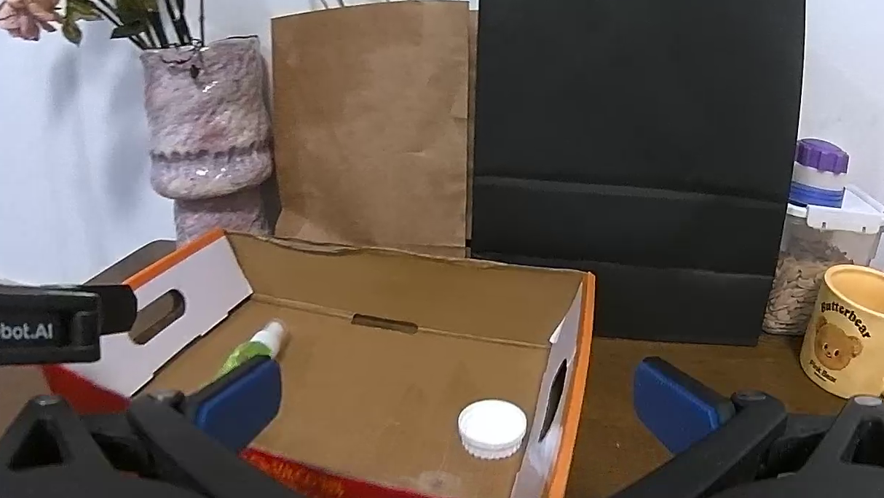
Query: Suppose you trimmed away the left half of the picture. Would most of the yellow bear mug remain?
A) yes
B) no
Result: A
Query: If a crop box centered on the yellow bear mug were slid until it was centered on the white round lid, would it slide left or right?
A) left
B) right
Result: A
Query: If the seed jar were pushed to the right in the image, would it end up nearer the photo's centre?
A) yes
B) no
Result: B
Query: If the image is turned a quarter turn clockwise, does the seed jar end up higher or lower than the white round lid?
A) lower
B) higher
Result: A
